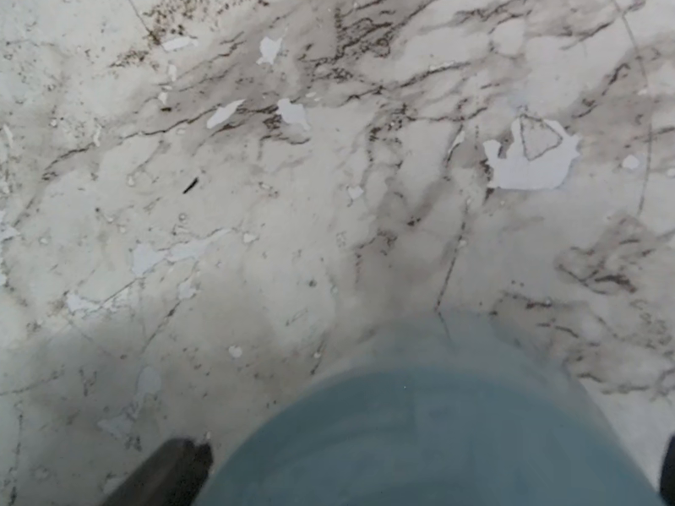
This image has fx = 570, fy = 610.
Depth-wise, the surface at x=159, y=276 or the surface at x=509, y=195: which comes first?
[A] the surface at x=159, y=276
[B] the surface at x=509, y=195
[B]
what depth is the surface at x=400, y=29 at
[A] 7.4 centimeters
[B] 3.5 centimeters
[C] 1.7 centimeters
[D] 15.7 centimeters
[D]
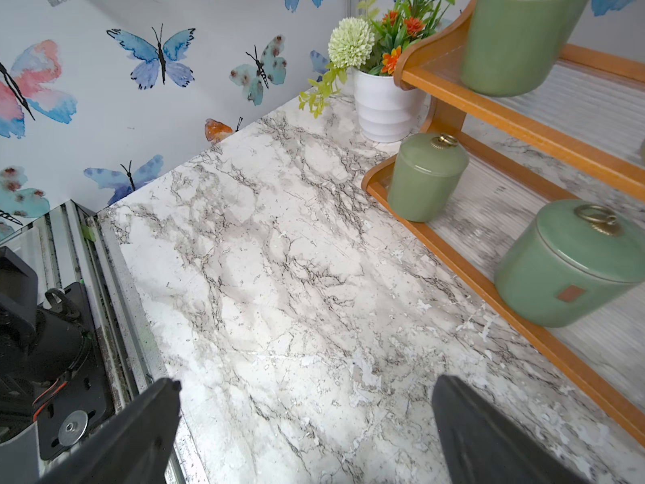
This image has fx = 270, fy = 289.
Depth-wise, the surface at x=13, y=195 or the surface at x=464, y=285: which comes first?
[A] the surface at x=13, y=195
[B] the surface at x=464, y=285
[B]
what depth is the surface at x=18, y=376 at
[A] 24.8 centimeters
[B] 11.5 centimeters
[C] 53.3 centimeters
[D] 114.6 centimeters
[A]
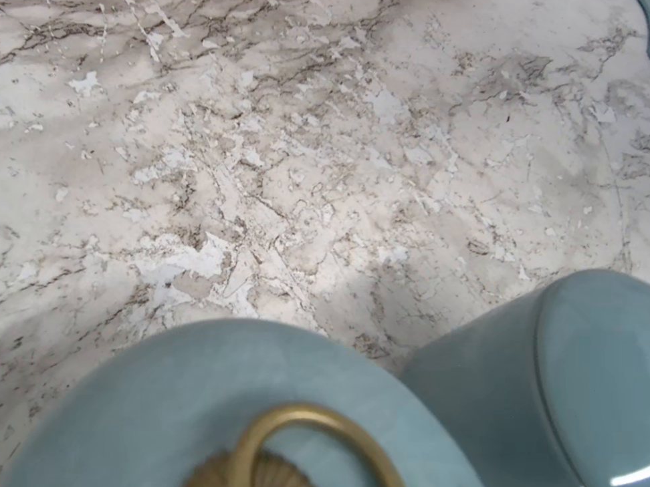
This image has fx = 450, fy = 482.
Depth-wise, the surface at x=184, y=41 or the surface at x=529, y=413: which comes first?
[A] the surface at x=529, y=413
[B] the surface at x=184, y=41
[A]
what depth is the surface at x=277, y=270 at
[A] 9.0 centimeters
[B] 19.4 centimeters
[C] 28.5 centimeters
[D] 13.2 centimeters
[B]
